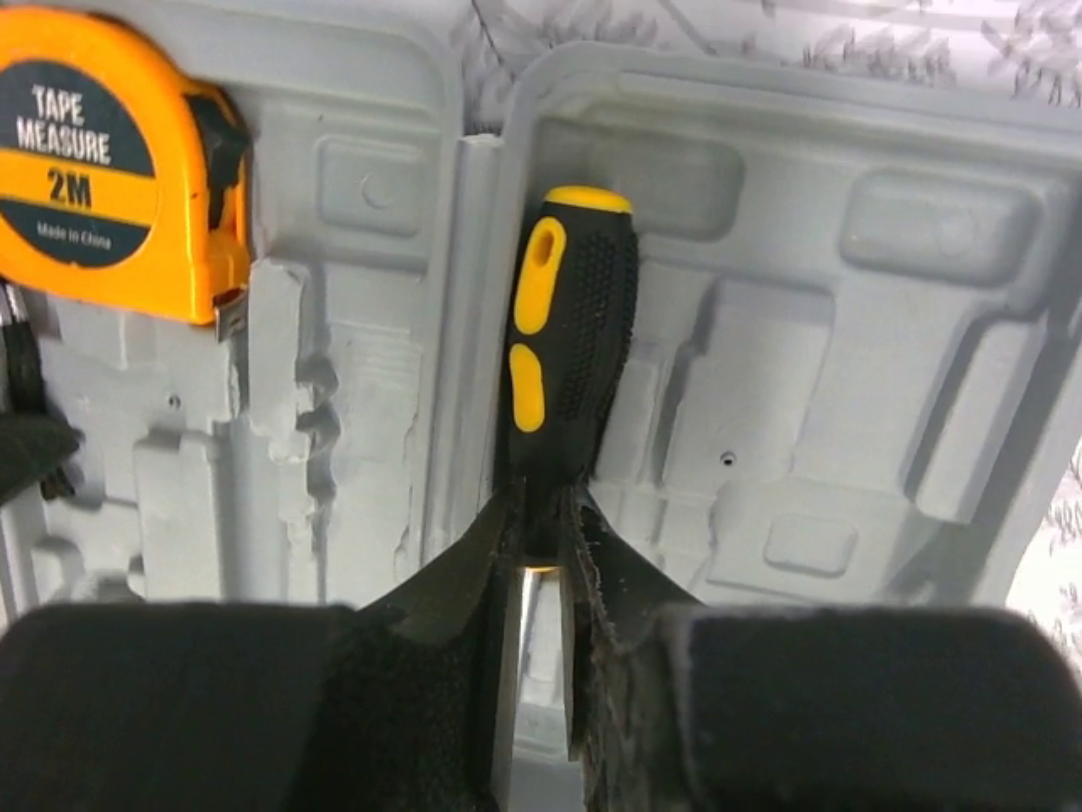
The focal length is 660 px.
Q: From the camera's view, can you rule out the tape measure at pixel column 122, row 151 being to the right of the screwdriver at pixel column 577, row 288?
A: yes
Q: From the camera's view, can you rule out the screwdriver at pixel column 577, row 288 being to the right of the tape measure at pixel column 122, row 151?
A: no
